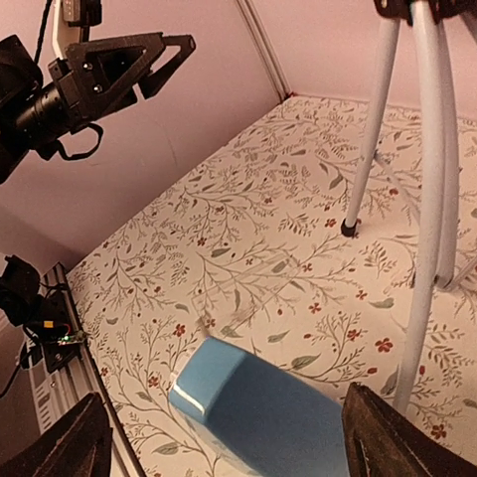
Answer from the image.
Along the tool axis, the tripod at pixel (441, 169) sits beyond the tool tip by 0.08 metres.
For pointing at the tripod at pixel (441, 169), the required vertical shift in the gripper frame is up.
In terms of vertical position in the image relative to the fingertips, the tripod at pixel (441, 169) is further up.
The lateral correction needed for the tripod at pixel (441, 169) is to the right.
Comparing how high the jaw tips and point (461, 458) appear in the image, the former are higher.
